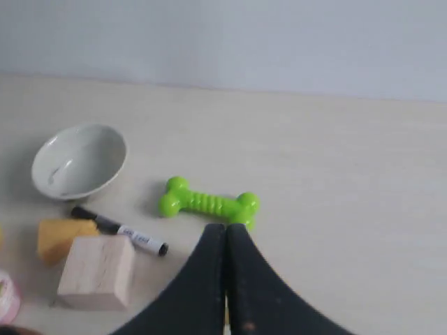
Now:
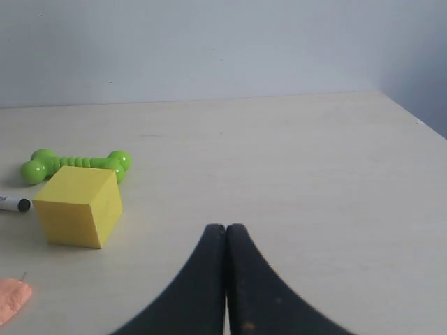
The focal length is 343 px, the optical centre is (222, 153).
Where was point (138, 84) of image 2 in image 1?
[264, 78]
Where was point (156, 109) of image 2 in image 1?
[280, 110]
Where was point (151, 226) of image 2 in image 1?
hidden
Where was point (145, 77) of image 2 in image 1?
[273, 73]
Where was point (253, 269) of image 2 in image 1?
on the gripper
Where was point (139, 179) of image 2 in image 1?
[265, 227]
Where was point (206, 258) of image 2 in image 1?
on the gripper
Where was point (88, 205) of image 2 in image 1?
hidden
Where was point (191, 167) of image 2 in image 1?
[317, 219]
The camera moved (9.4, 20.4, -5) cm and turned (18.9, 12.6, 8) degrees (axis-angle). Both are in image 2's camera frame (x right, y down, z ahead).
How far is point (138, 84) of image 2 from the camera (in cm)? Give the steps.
In image 1: (264, 78)
Lens distortion: small
Corrected for the turn = (264, 78) rotated by (-18.9, -12.6, -8) degrees = (185, 193)
Shift in y = 193 − 84 = 109 px
Pixels from centre = 193 − 153 = 40 px
Depth = (focal length × move down − pixels from centre × move ahead) / shift = (343 × 20.4 − 40 × (-5)) / 109 = (6997.2 − (-200)) / 109 = 7197.2 / 109 = 66.0 cm
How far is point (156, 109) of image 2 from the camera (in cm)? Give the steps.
In image 1: (280, 110)
Lens distortion: small
Corrected for the turn = (280, 110) rotated by (-18.9, -12.6, -8) degrees = (205, 222)
Shift in y = 222 − 109 = 113 px
Pixels from centre = 222 − 153 = 69 px
Depth = (focal length × move down − pixels from centre × move ahead) / shift = (343 × 20.4 − 69 × (-5)) / 113 = (6997.2 − (-345)) / 113 = 7342.2 / 113 = 65.0 cm
